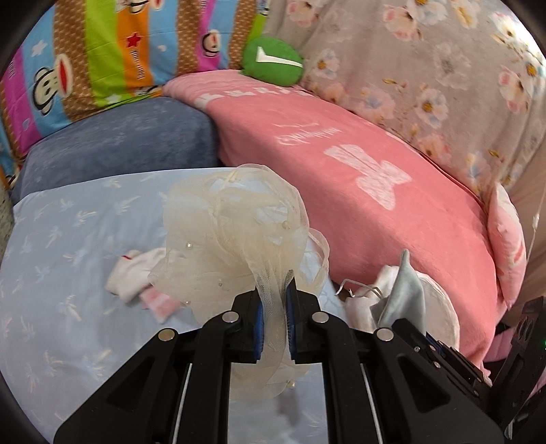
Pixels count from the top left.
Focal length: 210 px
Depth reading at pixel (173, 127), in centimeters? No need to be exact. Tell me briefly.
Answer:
From where the picture was taken, pixel (173, 127) is about 56 cm away.
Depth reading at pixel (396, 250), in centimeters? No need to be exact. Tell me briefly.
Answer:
From where the picture was taken, pixel (396, 250) is about 38 cm away.
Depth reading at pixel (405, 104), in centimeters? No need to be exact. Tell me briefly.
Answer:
From where the picture was taken, pixel (405, 104) is about 71 cm away.
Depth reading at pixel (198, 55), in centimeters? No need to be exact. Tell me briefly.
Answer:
From where the picture was taken, pixel (198, 55) is about 69 cm away.
